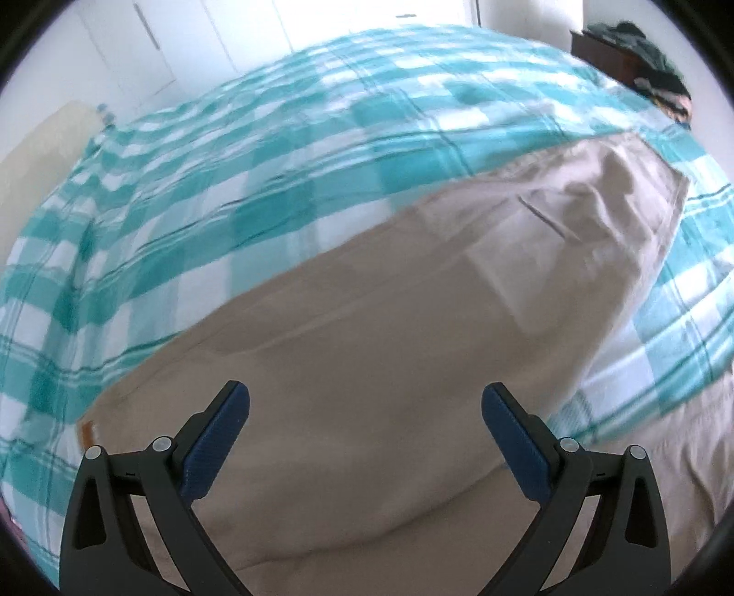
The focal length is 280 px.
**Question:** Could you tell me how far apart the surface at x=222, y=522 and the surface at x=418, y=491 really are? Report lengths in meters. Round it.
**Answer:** About 0.14m.

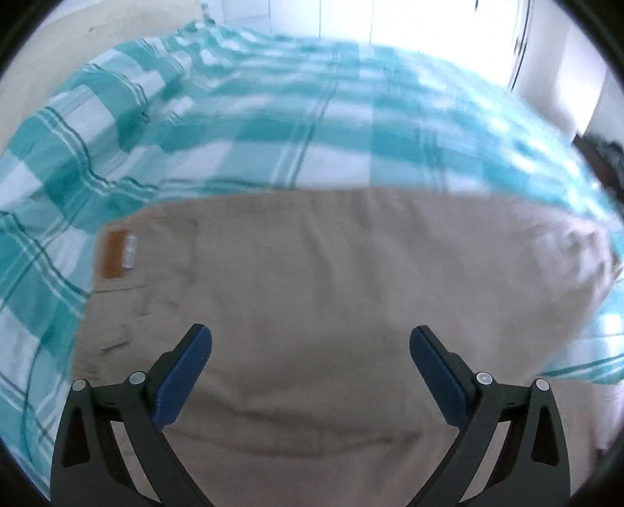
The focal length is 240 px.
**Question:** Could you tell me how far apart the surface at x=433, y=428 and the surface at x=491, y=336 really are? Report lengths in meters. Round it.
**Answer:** About 0.08m.

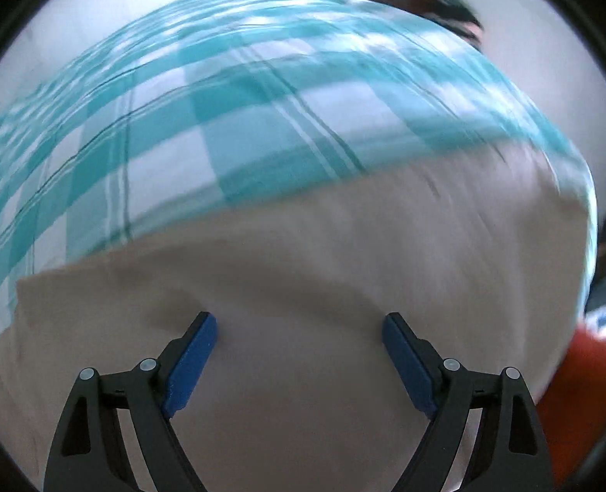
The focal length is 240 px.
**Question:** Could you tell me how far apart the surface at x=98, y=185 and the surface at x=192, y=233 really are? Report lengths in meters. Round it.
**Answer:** About 0.13m.

